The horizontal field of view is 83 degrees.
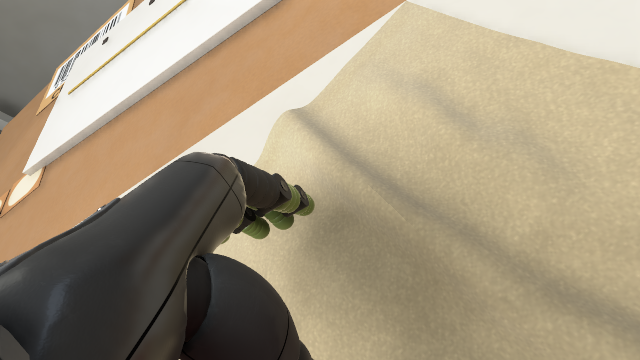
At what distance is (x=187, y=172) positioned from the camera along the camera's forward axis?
118mm

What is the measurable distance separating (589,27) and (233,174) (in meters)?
0.234

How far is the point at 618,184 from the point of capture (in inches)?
6.77

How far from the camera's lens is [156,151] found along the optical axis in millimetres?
488

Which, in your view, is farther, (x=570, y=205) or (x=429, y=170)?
(x=429, y=170)

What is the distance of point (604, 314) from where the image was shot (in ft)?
0.516

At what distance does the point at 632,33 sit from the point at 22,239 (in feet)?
2.647

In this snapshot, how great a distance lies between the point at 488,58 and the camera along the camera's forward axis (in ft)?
0.804

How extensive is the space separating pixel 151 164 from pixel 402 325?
39.9 centimetres

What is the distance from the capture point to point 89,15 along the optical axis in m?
1.565

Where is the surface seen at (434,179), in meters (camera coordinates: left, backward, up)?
(-0.072, -0.225, 0.000)

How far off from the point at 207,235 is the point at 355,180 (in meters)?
0.146

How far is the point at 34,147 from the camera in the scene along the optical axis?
0.759m

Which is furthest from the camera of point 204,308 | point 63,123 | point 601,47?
point 63,123

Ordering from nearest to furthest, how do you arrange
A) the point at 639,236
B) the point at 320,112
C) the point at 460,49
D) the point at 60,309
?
the point at 60,309, the point at 639,236, the point at 460,49, the point at 320,112

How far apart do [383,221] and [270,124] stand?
17.8 cm

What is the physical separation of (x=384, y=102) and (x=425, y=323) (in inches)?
6.15

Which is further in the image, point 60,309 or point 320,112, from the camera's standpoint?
point 320,112

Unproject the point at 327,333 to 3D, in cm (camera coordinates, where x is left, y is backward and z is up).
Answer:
(-0.5, -22.0, -9.4)

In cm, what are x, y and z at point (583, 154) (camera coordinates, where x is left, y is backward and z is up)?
(-13.6, -18.6, 1.3)

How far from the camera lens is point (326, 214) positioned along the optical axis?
0.849ft

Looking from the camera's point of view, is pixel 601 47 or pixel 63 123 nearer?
pixel 601 47

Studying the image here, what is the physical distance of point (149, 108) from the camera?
569 mm
